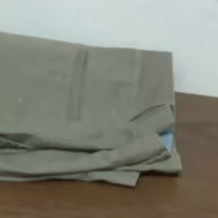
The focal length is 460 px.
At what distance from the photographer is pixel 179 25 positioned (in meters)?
0.583

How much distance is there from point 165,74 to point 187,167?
0.452 feet

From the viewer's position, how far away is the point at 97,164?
1.370 ft

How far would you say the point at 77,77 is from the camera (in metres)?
0.542

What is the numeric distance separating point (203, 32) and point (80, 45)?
0.506 feet

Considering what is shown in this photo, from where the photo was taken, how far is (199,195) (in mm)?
408

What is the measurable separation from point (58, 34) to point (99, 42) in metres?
0.056

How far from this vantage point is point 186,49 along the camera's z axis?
59.3 cm

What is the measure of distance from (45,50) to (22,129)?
0.458ft

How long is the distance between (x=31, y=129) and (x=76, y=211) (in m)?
0.111

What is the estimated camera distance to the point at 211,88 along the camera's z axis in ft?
1.997

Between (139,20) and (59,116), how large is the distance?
17.9cm

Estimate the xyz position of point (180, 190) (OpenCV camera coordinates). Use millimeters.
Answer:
(67, 76, 415)

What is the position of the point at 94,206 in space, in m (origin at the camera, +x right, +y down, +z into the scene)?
(-0.012, 0.084, 0.393)

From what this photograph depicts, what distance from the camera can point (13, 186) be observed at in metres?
0.419

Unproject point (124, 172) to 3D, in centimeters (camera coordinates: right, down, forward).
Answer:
(1.6, 5.9, 41.8)

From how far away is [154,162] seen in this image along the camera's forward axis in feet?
1.382

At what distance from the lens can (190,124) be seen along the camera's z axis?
0.535 metres
